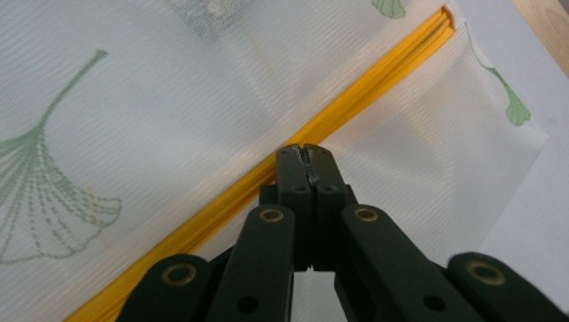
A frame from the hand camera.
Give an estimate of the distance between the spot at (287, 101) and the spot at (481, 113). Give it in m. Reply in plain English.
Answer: Around 0.104 metres, point to point.
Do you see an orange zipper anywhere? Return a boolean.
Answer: true
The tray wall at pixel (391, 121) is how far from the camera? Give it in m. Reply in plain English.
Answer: I don't see the tray wall anywhere in the frame.
